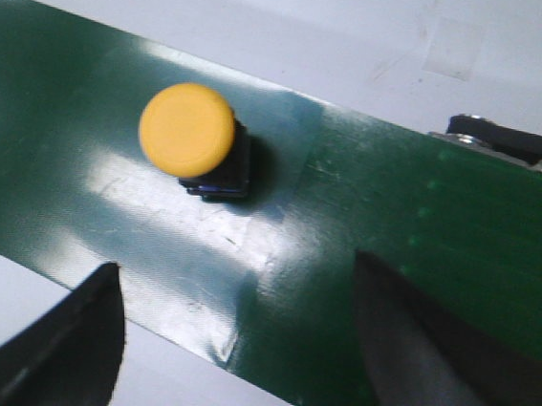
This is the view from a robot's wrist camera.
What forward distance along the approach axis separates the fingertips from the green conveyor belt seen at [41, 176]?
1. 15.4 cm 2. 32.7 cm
1
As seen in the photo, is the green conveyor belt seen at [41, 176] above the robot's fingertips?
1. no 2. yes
2
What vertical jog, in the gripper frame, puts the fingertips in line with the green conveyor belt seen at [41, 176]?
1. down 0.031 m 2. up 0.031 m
1
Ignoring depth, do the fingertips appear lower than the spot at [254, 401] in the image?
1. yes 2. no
2
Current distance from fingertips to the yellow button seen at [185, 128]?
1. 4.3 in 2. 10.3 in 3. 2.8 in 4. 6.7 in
3
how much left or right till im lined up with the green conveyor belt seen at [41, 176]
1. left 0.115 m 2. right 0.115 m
1
